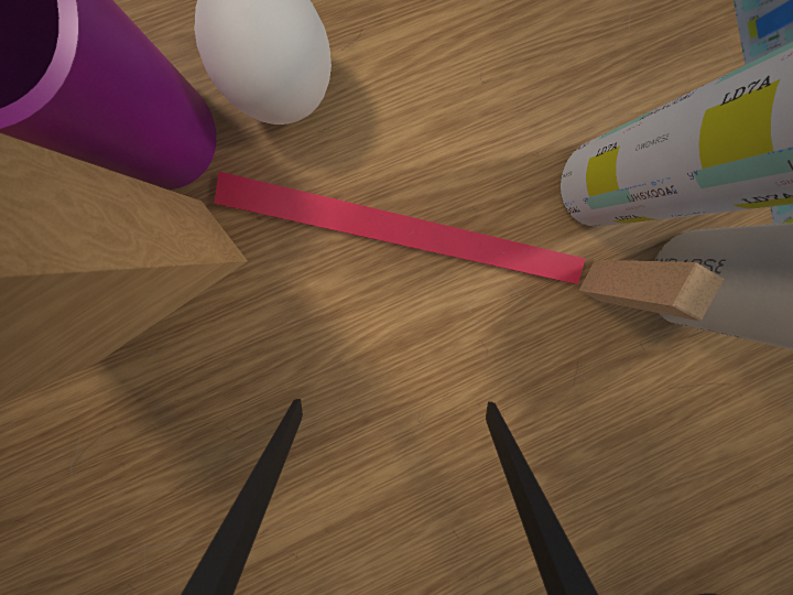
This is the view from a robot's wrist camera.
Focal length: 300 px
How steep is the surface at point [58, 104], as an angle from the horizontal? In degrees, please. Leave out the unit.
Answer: 89
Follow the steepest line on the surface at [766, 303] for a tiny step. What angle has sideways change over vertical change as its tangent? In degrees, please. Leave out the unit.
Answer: 0
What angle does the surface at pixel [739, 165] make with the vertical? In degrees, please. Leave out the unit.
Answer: 0
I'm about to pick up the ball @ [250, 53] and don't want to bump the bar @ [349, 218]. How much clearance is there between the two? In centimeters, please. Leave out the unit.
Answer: 3.0
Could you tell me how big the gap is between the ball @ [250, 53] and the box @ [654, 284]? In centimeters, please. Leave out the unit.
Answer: 19.1
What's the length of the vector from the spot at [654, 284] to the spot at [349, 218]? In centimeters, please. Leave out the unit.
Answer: 16.7
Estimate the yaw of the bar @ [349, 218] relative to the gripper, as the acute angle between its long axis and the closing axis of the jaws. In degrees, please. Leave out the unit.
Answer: 11
